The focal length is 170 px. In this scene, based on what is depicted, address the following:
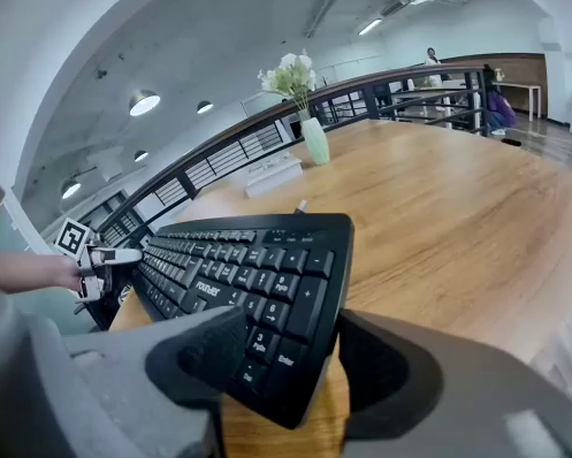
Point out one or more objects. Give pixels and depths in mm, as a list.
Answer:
- keyboard (253, 276): 115 mm

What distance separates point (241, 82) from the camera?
482.5cm

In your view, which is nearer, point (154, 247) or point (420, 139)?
point (154, 247)

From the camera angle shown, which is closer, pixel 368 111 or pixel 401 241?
pixel 401 241

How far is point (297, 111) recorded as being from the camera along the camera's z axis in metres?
0.878

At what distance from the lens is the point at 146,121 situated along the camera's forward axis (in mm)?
4647

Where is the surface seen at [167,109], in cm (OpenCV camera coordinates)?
(-419.6, -414.5, 468.5)

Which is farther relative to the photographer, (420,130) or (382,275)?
(420,130)

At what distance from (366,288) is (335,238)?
79mm

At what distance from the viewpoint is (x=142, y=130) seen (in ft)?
15.823

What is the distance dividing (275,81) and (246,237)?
0.429 m

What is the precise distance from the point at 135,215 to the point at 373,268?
8194 mm

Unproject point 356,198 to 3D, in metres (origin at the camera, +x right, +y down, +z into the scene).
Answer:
(0.118, -0.051, 0.278)

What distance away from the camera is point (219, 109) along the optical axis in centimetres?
533.1

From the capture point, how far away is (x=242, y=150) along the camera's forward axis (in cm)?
618.6

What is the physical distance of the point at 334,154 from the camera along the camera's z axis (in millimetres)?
504

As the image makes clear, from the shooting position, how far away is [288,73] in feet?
1.084

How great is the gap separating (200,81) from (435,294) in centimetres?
718.8
